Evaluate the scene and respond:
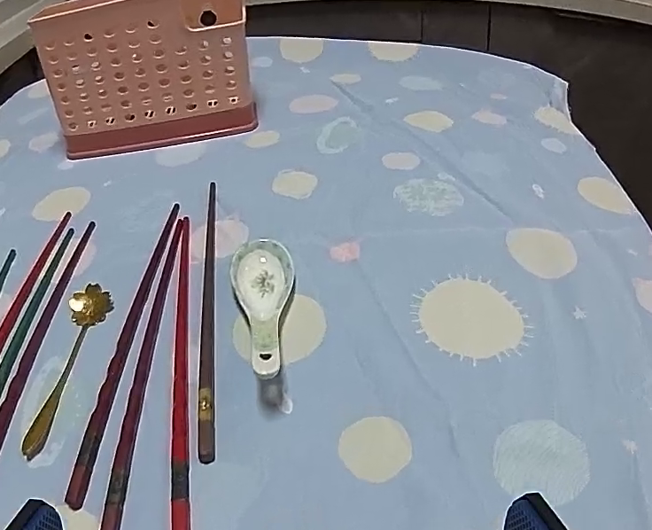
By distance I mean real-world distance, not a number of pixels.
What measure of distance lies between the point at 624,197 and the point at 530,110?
0.158 m

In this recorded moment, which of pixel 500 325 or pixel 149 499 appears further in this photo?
pixel 500 325

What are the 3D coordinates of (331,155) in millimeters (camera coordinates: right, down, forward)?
(5, -90, 445)

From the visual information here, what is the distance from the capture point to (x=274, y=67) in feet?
2.015

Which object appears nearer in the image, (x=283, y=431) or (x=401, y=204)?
(x=283, y=431)

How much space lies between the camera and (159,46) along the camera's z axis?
0.425 metres

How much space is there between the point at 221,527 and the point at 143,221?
244mm

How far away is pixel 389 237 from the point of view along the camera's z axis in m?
0.358

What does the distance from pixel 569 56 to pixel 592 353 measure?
0.821 meters

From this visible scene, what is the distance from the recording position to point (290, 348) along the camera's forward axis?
11.29 inches

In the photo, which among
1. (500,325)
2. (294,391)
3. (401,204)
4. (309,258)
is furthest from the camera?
(401,204)

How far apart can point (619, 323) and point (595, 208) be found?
0.126m

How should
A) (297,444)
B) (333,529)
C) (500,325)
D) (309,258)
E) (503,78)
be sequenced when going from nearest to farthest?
(333,529)
(297,444)
(500,325)
(309,258)
(503,78)

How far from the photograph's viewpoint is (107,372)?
274 millimetres

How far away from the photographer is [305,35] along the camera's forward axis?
0.881 meters

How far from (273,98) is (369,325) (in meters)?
0.331

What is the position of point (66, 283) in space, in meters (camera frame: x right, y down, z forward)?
(-0.170, 0.008, 0.335)

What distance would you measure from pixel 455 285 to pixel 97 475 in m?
0.224

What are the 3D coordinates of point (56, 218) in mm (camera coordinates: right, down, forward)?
(-212, -43, 400)

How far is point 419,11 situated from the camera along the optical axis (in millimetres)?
859

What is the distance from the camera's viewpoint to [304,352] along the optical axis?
11.23 inches

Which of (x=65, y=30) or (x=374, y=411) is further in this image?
(x=65, y=30)

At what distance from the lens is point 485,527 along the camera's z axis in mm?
205
